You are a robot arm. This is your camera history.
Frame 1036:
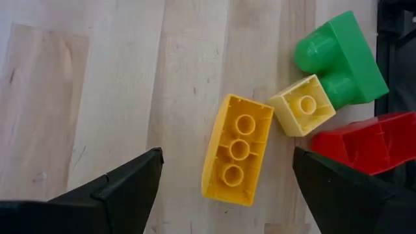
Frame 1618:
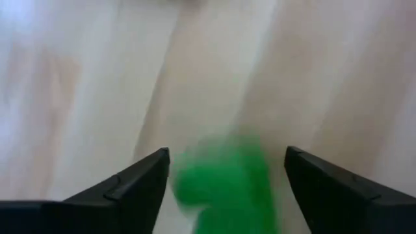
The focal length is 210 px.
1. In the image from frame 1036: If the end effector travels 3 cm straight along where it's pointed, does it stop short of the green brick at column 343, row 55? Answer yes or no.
Yes
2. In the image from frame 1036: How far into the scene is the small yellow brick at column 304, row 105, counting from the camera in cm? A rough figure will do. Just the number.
14
